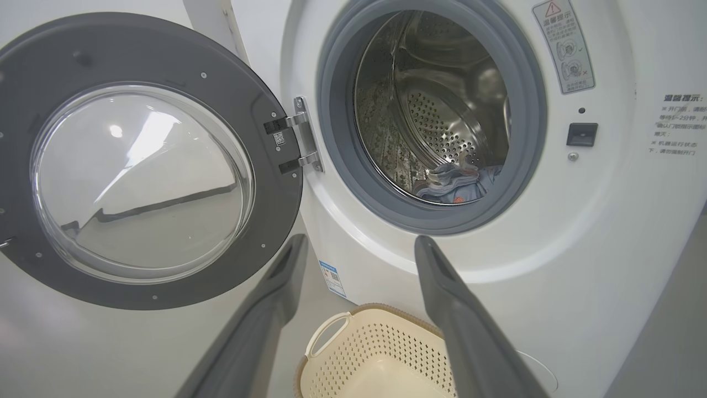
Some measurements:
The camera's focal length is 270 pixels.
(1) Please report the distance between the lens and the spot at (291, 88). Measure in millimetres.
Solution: About 474mm from the camera.
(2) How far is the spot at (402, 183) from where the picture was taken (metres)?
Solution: The camera is 0.615m from the spot at (402, 183).
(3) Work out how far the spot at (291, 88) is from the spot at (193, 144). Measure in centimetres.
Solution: Straight line: 19.2cm.
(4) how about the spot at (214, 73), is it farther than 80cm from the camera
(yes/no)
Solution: No.
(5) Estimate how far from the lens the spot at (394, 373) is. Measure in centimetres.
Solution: Approximately 56.2cm.
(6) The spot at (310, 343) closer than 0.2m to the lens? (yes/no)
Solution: No.
